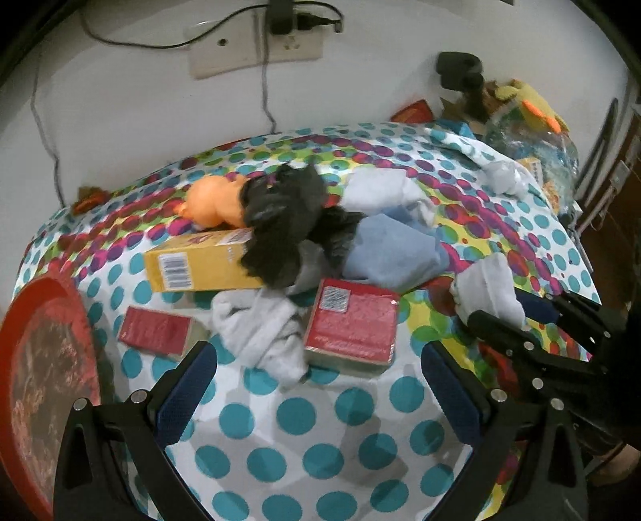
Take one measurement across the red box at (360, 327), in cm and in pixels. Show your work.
Actual span ≈ 4.5 cm
Edge pixels: (310, 319), (395, 334)
Apparent span = sqrt((395 - 310)^2 + (334 - 319)^2) = 86 px
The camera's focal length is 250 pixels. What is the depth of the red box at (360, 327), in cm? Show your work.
Distance from the camera = focal length * actual span / apparent span = 250 * 4.5 / 86 = 13.1 cm
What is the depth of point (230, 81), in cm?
23.6
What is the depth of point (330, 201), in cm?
23.9
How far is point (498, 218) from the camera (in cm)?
23.4
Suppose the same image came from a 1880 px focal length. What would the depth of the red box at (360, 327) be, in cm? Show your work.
Distance from the camera = focal length * actual span / apparent span = 1880 * 4.5 / 86 = 98.4 cm
